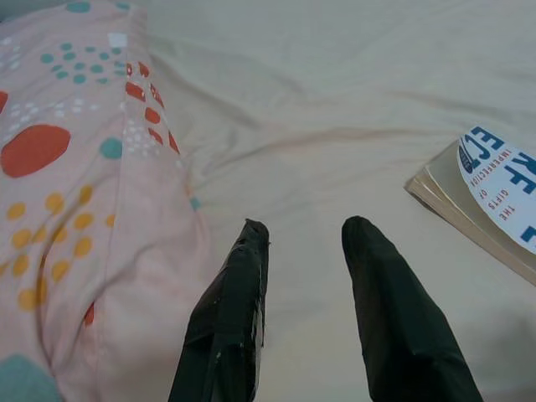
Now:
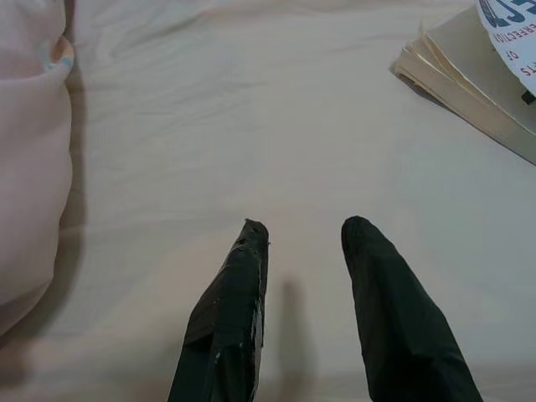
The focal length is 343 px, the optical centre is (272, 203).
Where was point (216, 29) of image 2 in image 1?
[277, 153]
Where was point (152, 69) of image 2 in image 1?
[238, 188]
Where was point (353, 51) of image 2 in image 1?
[376, 172]
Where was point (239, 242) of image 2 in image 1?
on the gripper
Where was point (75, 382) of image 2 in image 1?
out of view
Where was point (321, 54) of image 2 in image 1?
[355, 175]
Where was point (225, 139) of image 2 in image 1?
[303, 247]
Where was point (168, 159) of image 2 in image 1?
hidden
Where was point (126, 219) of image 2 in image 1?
hidden
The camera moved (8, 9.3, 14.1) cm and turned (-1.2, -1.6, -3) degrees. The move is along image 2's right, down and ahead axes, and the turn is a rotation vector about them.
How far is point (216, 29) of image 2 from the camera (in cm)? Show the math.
Match in image 1: (277, 153)
Lens distortion: small
With the camera's turn undone = (277, 153) rotated by (1.2, 1.6, 3) degrees = (289, 146)
Parallax in y = 146 − 29 = 117 px
Pixels from centre = 146 − 203 = -57 px
Depth = (focal length × move down − pixels from centre × move ahead) / parallax = (343 × 9.3 − (-57) × 14.1) / 117 = (3189.9 − (-803.7)) / 117 = 3993.6 / 117 = 34.1 cm
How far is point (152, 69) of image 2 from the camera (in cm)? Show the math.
Match in image 1: (238, 188)
Lens distortion: small
With the camera's turn undone = (238, 188) rotated by (1.2, 1.6, 3) degrees = (249, 179)
Parallax in y = 179 − 69 = 110 px
Pixels from centre = 179 − 203 = -24 px
Depth = (focal length × move down − pixels from centre × move ahead) / parallax = (343 × 9.3 − (-24) × 14.1) / 110 = (3189.9 − (-338.4)) / 110 = 3528.3 / 110 = 32.1 cm
